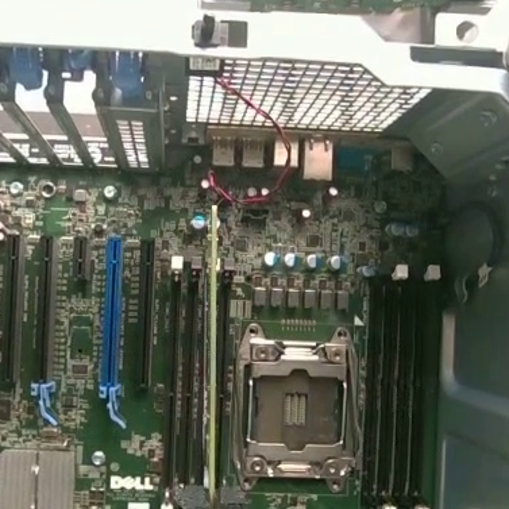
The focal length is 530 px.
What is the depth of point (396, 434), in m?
0.33
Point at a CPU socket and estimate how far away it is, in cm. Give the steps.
Position in the image: (296, 396)
Edges: (291, 477), (299, 341)
Span in the image = sqrt((299 - 291)**2 + (477 - 341)**2) = 136 px
True span ~ 8.5 cm
Distance from the camera = focal length * true span / span in the image = 530 * 8.5 / 136 = 33.1 cm
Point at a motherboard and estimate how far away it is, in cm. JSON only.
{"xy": [73, 304], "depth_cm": 33.2}
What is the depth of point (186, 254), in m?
0.33
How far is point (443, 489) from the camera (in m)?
0.33
